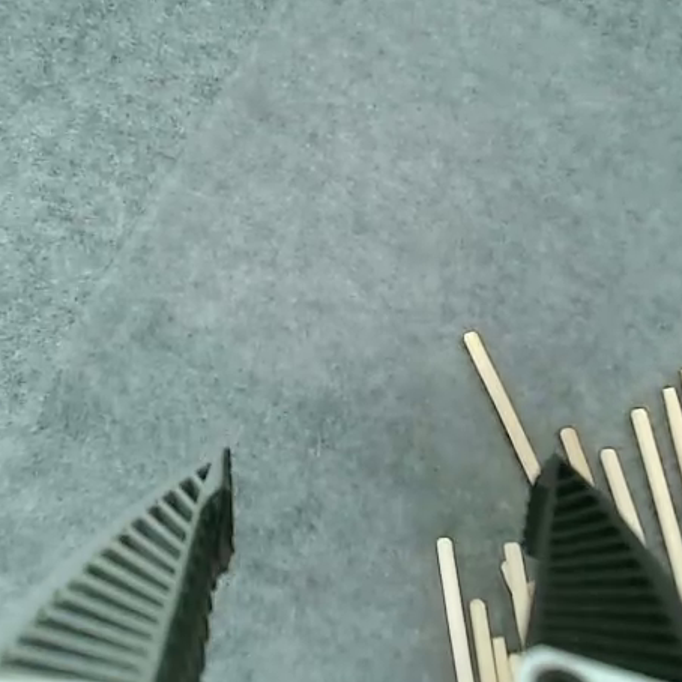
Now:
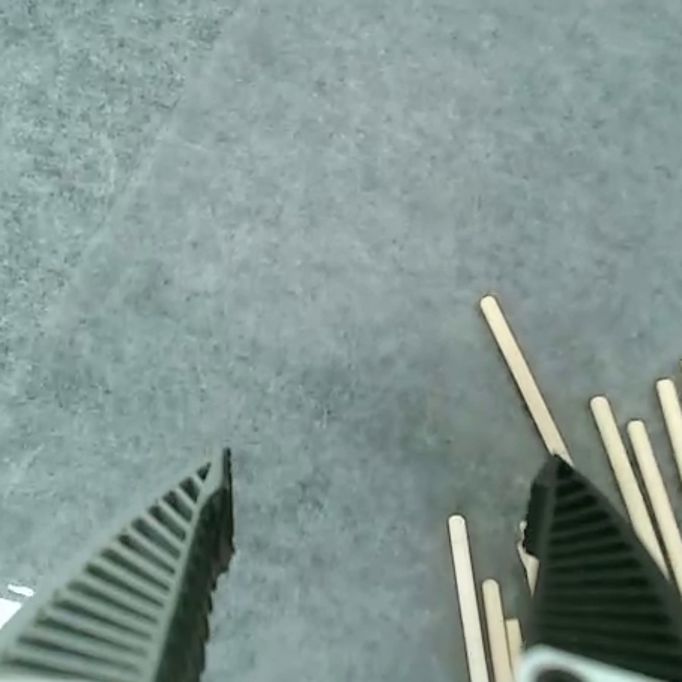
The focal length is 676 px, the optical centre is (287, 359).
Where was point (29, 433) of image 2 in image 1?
[40, 460]
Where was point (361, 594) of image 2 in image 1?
[353, 614]
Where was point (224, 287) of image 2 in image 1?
[223, 324]
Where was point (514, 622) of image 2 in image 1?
[500, 640]
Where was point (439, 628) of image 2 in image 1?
[428, 647]
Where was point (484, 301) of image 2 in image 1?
[467, 336]
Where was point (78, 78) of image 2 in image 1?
[89, 131]
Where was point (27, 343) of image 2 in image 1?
[39, 375]
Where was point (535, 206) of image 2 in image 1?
[513, 248]
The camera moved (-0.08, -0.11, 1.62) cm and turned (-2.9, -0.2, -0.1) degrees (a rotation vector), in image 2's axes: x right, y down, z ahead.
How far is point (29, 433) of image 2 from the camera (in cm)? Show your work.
In image 1: (40, 460)
Lens distortion: small
Without the rotation = (40, 460) rotated by (2.9, 0.2, 0.1) degrees = (44, 425)
Disparity in x = 44 - 29 = 15 px
Pixels from centre = 44 - 287 = -243 px
Depth = (focal length * move right - pixels from centre * move ahead) / disparity = (676 * (-0.08) - (-243) * 1.62) / 15 = (-54.08 - (-393.66)) / 15 = 339.58 / 15 = 22.6 cm
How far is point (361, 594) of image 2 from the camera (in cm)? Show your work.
In image 1: (353, 614)
Lens distortion: small
Without the rotation = (353, 614) rotated by (2.9, 0.2, 0.1) degrees = (354, 576)
Disparity in y = 576 - 594 = -18 px
Pixels from centre = 576 - 359 = 217 px
Depth = (focal length * move down - pixels from centre * move ahead) / disparity = (676 * (-0.11) - 217 * 1.62) / (-18) = (-74.36 - 351.54) / (-18) = -425.9 / (-18) = 23.7 cm
